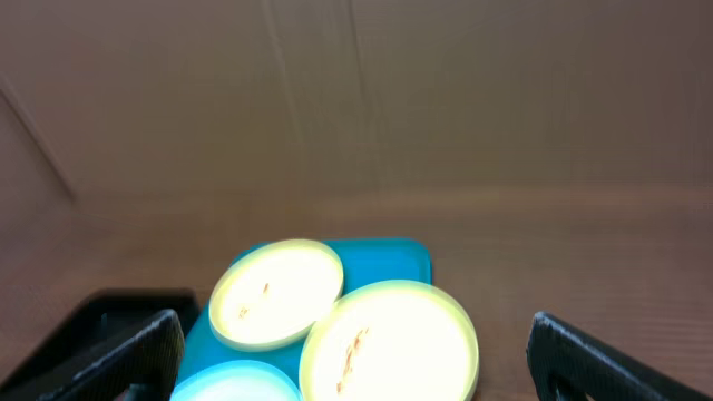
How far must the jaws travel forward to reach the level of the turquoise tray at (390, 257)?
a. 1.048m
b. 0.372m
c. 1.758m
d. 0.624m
b

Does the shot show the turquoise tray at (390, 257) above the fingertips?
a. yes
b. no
a

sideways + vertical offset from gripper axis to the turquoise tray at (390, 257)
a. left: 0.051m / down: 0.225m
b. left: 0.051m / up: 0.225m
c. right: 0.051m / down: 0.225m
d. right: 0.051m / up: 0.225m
c

